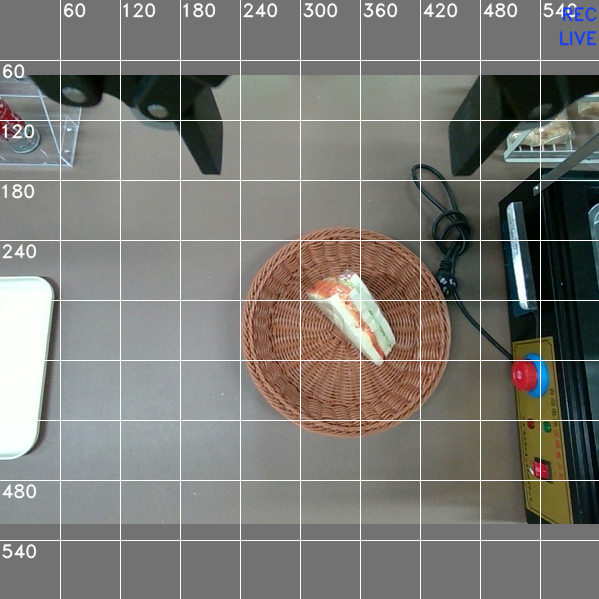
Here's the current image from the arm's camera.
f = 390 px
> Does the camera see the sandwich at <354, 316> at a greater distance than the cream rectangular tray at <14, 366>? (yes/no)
No.
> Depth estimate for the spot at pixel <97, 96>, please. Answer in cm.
9.8 cm, roughly.
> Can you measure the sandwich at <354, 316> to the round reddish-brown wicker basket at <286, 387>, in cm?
My estimate is 14.4 cm.
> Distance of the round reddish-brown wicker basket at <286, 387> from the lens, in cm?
The round reddish-brown wicker basket at <286, 387> sits about 54.8 cm away.
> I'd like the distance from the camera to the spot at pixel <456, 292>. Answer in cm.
Close to 60.0 cm.
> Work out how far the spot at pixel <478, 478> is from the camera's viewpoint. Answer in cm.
Somewhere near 55.8 cm.
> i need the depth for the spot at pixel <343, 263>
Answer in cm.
I'd say 59.8 cm.
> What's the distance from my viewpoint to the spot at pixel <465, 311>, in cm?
Approximately 59.8 cm.
